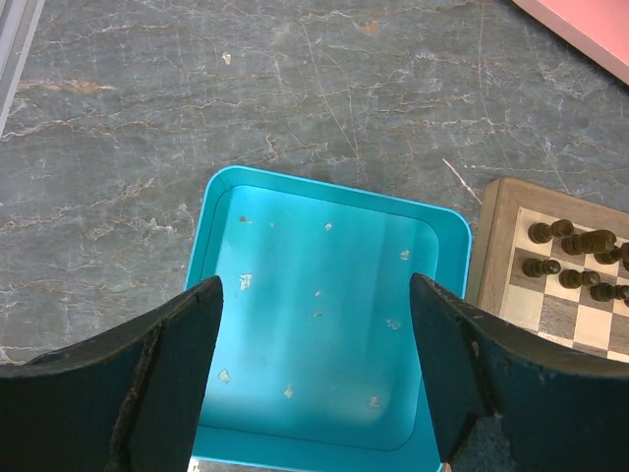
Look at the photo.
Query: distance from camera to the surface at [159, 57]?
Result: 0.310 meters.
Query: Any turquoise tray in view? (yes/no)
Result: Yes.
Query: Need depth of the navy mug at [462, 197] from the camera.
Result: No navy mug in this image.
